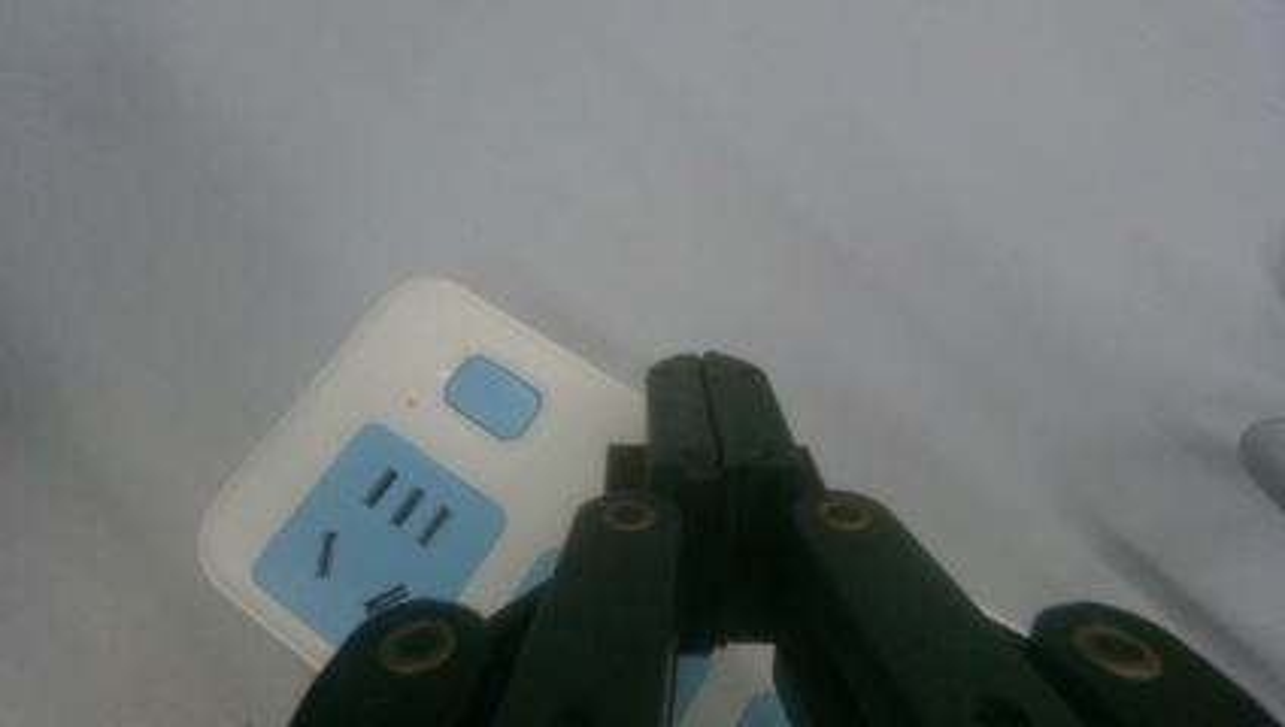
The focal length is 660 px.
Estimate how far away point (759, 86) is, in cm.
18.3
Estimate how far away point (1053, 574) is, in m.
0.14
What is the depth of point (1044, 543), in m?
0.14
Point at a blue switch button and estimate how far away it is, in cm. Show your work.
Location: (495, 398)
Endpoints: (457, 373), (531, 422)
Size in pixels = √((531 - 457)² + (422 - 373)²) = 89 px
Physical size ≈ 1.7 cm
Distance from the camera = focal length · physical size / size in pixels = 660 · 1.7 / 89 = 12.6 cm
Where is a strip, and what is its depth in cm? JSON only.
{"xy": [374, 498], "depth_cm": 12.0}
